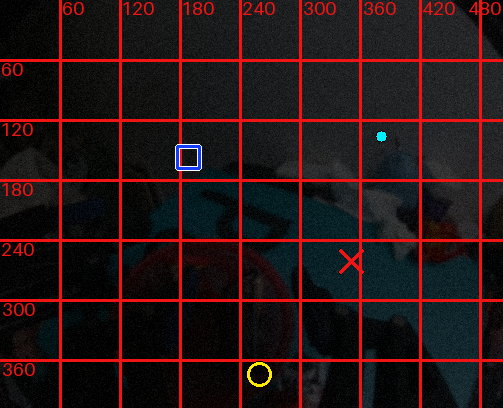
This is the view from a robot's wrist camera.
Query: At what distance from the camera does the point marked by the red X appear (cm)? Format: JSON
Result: {"result_cm": 23.7}
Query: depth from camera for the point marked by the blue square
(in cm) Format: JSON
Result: {"result_cm": 59.6}
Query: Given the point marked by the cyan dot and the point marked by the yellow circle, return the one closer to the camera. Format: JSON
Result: {"result": "point marked by the yellow circle"}
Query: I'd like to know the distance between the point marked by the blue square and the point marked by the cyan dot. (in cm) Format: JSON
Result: {"result_cm": 51.6}
